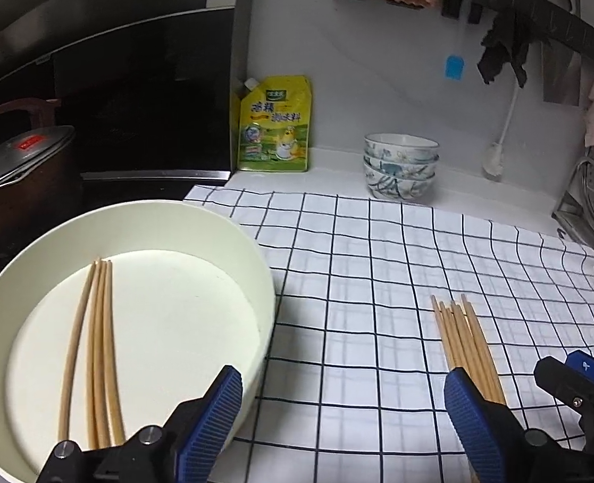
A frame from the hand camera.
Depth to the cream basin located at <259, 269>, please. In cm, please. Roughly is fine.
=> Close to 25 centimetres.
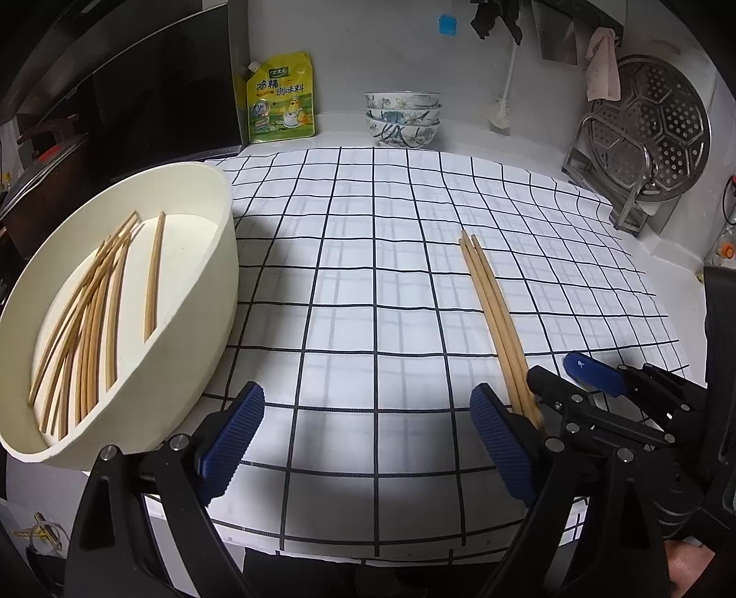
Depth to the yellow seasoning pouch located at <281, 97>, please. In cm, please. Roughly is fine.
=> Close to 38 centimetres.
